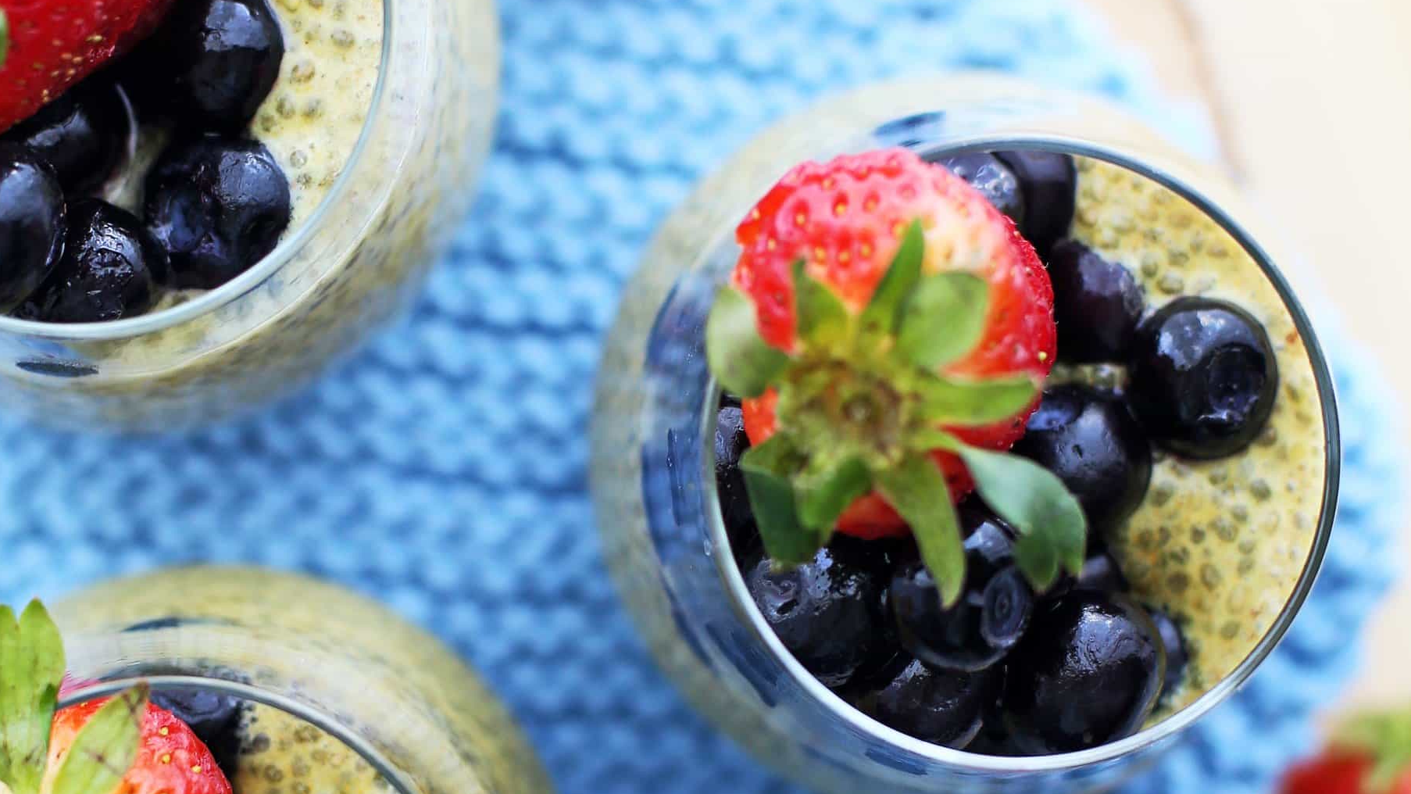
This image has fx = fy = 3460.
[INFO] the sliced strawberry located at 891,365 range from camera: 33.8 centimetres
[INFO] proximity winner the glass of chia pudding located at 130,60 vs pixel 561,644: The glass of chia pudding located at 130,60
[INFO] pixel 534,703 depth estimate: 43.7 centimetres
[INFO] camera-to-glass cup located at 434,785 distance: 37.8 centimetres
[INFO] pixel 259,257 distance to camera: 36.5 centimetres
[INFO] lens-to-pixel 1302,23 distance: 46.2 centimetres
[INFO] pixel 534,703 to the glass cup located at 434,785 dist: 6.1 centimetres
